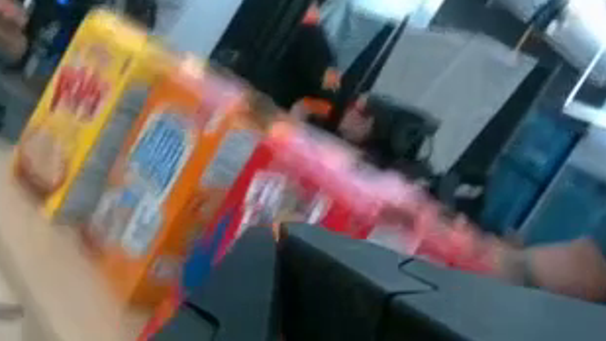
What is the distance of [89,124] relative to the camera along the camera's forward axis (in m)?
0.388

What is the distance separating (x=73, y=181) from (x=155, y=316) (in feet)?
0.345

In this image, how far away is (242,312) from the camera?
0.233ft

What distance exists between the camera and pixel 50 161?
40.4cm

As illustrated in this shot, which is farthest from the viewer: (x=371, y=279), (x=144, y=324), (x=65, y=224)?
(x=65, y=224)

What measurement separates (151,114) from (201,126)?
51mm

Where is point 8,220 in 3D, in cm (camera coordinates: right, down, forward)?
(-17.3, 3.0, 35.5)

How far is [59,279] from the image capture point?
32.6 centimetres

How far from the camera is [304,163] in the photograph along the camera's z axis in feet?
0.938

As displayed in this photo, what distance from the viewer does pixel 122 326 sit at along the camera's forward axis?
0.322 meters

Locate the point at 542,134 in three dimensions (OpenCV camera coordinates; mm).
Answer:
(1668, -264, 4752)

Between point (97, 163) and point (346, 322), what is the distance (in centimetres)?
34.3

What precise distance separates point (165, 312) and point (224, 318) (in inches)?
11.55

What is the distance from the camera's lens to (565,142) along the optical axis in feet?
15.415

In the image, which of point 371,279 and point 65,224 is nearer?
point 371,279

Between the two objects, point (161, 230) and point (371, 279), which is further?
point (161, 230)

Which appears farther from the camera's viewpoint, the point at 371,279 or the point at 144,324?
the point at 144,324

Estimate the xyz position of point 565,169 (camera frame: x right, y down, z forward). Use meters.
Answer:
(1.784, -0.013, 4.652)

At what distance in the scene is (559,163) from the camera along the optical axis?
465.9 centimetres

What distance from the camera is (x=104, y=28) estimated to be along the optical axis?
411 millimetres

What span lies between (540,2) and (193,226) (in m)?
4.959

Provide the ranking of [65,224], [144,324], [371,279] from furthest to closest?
[65,224]
[144,324]
[371,279]

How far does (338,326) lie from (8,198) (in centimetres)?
36.6
